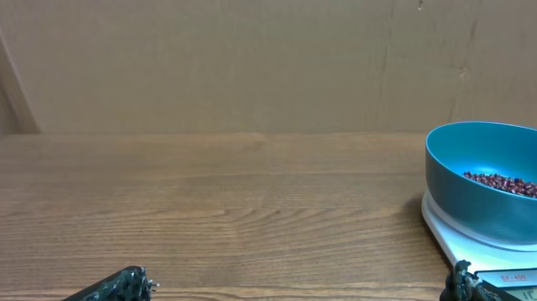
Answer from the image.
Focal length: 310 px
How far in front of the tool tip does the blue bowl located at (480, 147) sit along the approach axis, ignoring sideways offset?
292 mm
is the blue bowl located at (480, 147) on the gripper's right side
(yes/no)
yes
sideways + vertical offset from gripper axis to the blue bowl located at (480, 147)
right 223 mm / down 69 mm
